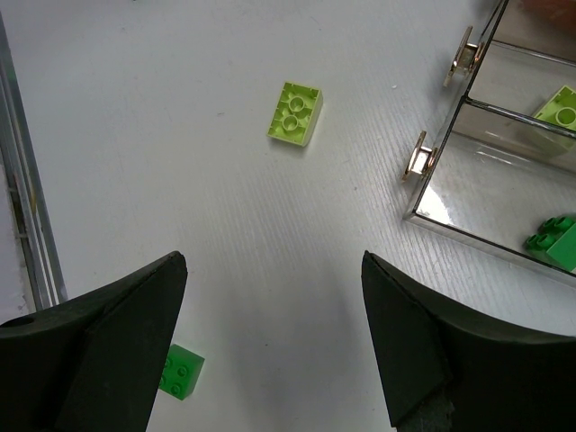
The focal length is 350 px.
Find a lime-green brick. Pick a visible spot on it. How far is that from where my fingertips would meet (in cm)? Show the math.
Where the fingertips would meet: pixel (273, 260), depth ≈ 14.9 cm
Lime-green brick: pixel (297, 112), depth ≈ 28.4 cm
Ahead = object depth - fingertip depth = 28.4 - 14.9 = 13.5 cm
Right of the fingertips ≈ 1.4 cm
Down from the fingertips ≈ -10.4 cm
Total distance = sqrt(ahead^2 + right^2 + down^2) = sqrt(13.5^2 + 1.4^2 + (-10.4)^2) = 17.1 cm
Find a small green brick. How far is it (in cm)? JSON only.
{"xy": [183, 366], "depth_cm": 29.3}
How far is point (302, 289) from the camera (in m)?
0.294
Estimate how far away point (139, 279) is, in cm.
10.9
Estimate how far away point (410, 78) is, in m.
0.288
